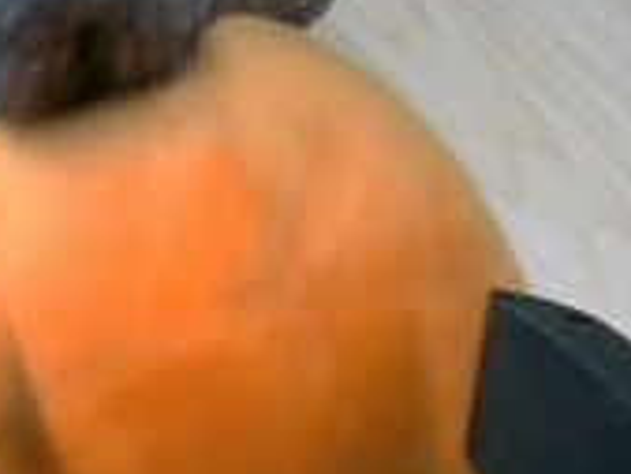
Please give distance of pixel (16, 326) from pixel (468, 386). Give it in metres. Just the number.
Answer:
0.060
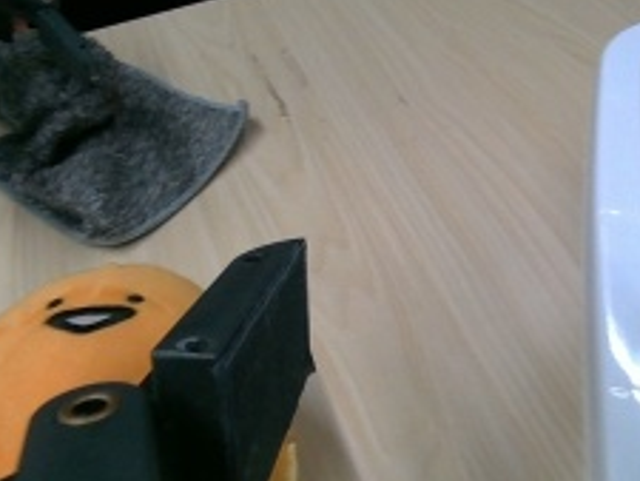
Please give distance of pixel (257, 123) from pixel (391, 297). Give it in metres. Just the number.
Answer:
0.184
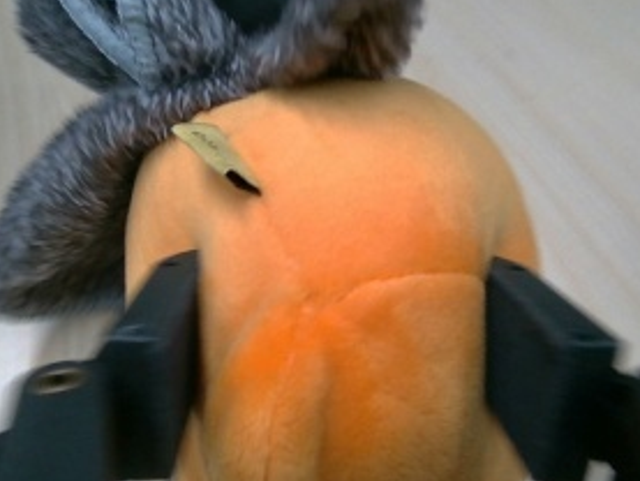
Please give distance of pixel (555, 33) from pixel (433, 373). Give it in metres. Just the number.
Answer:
0.366
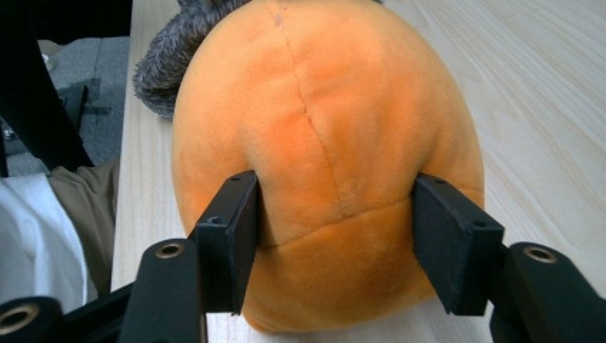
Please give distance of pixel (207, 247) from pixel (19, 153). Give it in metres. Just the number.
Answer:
1.405
